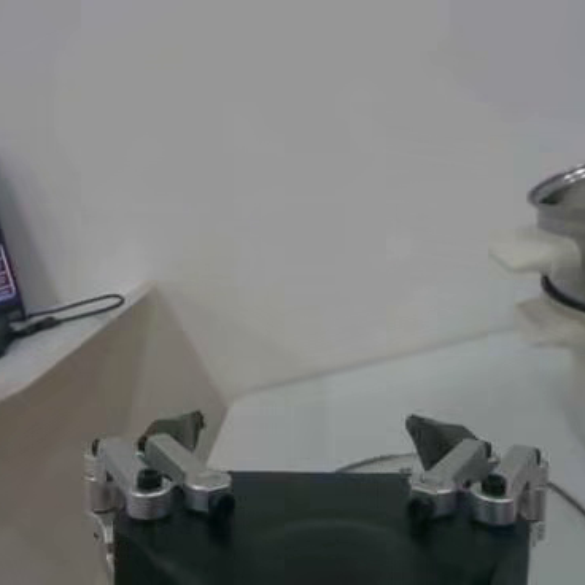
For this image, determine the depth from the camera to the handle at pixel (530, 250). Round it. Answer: 0.37 m
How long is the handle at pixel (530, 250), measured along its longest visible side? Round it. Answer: 0.06 m
